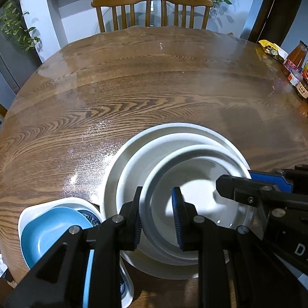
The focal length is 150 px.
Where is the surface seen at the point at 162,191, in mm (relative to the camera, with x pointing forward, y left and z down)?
(109, -6, 28)

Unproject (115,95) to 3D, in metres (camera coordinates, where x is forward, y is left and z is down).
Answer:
(0.222, 0.066, -0.097)

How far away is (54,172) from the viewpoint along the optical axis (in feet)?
0.556

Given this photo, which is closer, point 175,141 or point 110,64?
point 175,141

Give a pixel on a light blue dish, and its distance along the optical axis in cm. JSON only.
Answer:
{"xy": [49, 232], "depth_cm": 12.2}

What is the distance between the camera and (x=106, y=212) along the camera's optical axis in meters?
0.097

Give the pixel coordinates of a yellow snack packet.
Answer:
(271, 49)

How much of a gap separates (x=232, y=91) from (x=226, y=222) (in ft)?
0.812

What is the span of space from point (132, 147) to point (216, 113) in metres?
0.161

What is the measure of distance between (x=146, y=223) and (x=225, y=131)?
178 millimetres

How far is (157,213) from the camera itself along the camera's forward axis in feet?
0.335

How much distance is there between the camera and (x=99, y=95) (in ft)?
0.733

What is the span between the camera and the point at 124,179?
0.106 metres

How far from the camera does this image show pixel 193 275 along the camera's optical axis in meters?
0.079

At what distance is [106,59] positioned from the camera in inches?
10.79

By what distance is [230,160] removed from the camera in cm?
9.6

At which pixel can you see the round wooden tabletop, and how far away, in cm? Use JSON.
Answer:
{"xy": [136, 99], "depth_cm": 21.8}

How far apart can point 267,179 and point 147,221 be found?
9.0cm

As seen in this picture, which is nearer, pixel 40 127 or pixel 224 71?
pixel 40 127

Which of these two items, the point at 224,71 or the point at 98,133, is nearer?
the point at 98,133
